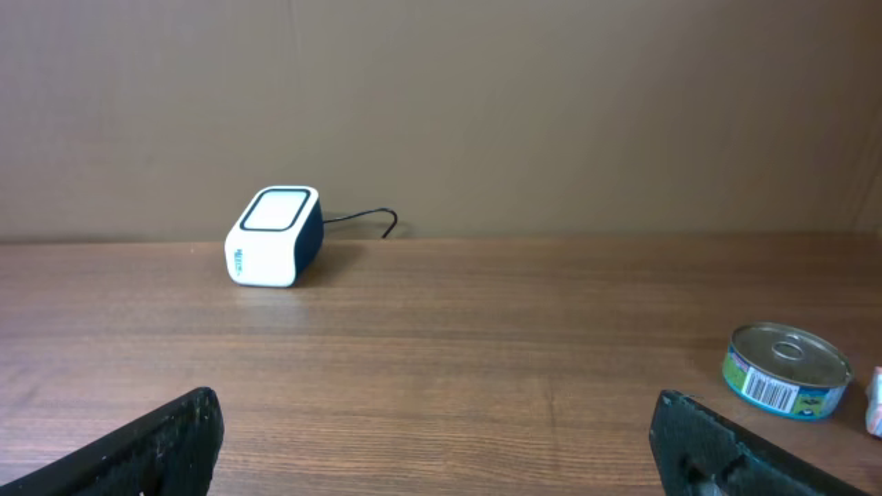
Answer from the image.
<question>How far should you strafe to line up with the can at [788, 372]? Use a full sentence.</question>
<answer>Centering the tool tip on the can at [788, 372] calls for a sideways translation of 258mm to the right.</answer>
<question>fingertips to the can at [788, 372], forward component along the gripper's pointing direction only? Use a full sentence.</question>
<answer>Along where the gripper points, the separation between its tips and the can at [788, 372] is 188mm.</answer>
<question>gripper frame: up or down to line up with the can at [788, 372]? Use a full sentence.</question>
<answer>To aim directly at the can at [788, 372], the end effector must shift, in its own frame, down.</answer>
